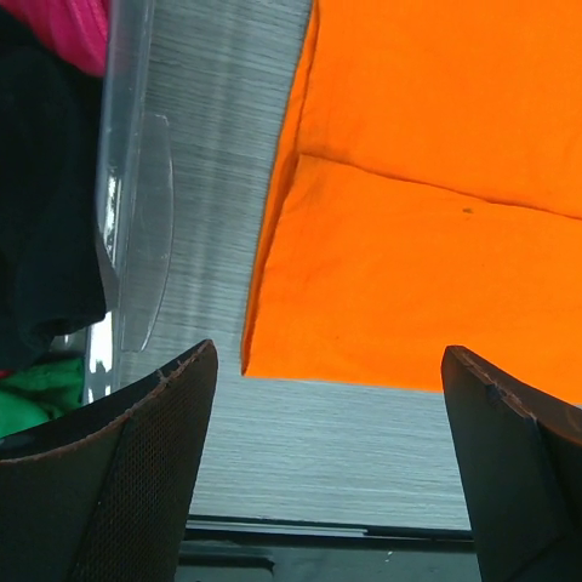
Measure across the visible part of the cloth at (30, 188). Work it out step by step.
True size ≈ 14.2 cm
Endpoints: (30, 33), (30, 364)
Apparent size = 364 - 33 = 331 px
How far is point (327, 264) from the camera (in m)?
0.28
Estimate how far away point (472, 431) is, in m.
0.12
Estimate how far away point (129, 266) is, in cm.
26.2
